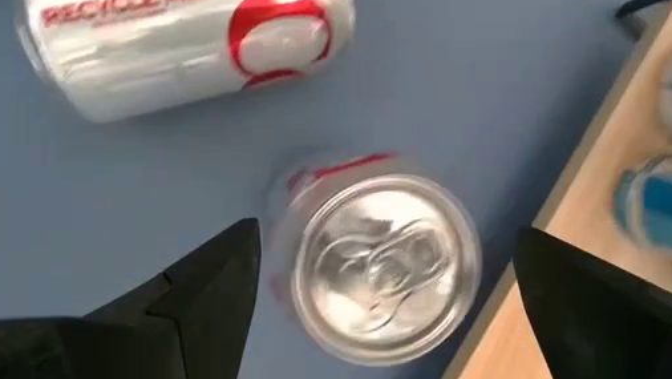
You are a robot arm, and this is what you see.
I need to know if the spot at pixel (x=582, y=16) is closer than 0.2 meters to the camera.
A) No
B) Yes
A
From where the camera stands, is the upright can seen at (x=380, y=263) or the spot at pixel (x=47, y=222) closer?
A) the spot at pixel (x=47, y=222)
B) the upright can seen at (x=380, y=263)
B
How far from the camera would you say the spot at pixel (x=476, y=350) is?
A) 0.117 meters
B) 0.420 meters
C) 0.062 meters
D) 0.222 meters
D
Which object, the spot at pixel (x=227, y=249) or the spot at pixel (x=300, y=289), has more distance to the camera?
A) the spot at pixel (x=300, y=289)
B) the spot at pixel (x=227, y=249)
A
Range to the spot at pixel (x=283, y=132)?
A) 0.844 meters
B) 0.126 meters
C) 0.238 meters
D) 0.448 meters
C
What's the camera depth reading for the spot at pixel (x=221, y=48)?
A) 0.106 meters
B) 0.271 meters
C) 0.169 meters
C
